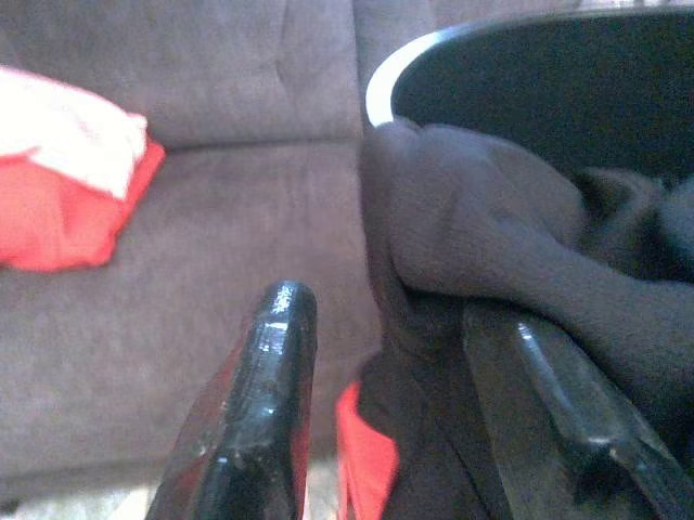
**Question:** camera to point (x=3, y=467) distance pls
1. 57 cm 2. 82 cm
**Answer:** 1

**Question:** Estimate how far from the lens point (x=449, y=139) is.
1. 10 cm 2. 18 cm 3. 55 cm 4. 31 cm
**Answer:** 1

**Question:** Relative to the camera, is point (x=539, y=436) farther off than point (x=77, y=18)?
1. No 2. Yes
**Answer:** 1

**Question:** Depth order question: does point (x=539, y=496) come after point (x=140, y=224) going away from the camera?
1. No 2. Yes
**Answer:** 1

**Question:** What is the distance between the camera and point (x=611, y=365)?
1. 4 cm 2. 7 cm 3. 13 cm
**Answer:** 2

